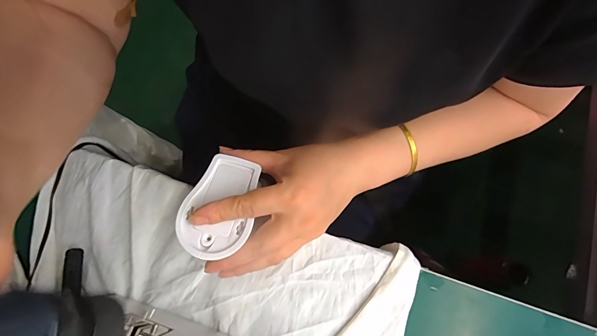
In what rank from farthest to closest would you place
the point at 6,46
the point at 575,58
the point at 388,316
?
1. the point at 388,316
2. the point at 575,58
3. the point at 6,46

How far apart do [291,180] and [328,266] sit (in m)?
0.10

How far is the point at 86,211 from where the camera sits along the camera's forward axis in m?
0.33

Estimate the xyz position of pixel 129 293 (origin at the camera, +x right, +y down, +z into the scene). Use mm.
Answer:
(-157, 117, 309)

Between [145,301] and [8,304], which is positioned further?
[145,301]

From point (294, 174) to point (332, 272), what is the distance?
0.11 metres

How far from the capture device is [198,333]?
11.55 inches

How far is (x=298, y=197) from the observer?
258 mm

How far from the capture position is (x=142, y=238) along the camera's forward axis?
1.049 feet

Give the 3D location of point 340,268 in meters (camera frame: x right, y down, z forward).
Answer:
(0.039, 0.093, 0.307)

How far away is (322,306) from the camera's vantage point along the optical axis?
29.8 centimetres

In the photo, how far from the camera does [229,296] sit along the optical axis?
0.30 meters

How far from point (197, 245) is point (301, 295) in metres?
0.11

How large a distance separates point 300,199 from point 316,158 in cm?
4.1

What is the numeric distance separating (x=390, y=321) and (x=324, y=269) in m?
0.07

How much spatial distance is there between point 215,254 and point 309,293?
0.316 feet

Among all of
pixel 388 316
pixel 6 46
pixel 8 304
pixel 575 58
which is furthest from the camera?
pixel 388 316

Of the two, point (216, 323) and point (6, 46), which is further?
point (216, 323)

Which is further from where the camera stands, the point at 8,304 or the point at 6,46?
the point at 6,46

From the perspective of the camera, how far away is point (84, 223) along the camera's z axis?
326 mm

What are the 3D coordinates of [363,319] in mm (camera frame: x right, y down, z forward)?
(56, 132, 288)

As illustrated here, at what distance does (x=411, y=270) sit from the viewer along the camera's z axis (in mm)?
301

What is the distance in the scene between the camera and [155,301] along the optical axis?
303 millimetres
